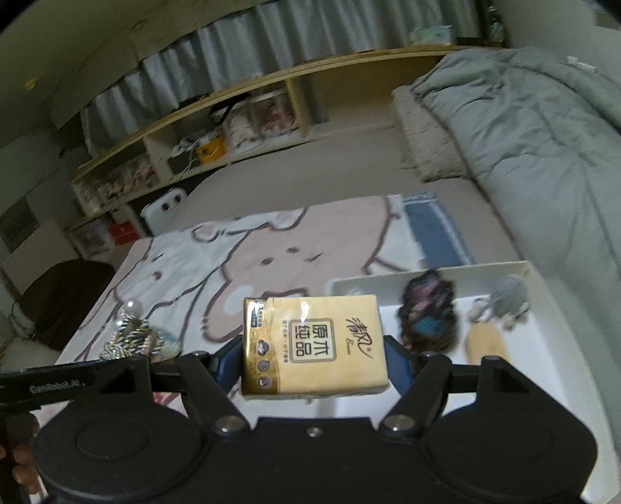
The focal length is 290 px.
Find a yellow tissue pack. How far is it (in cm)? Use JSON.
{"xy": [305, 347], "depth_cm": 12.3}
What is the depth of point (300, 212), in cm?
60.1
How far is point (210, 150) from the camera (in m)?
1.132
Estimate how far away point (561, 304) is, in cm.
27.9
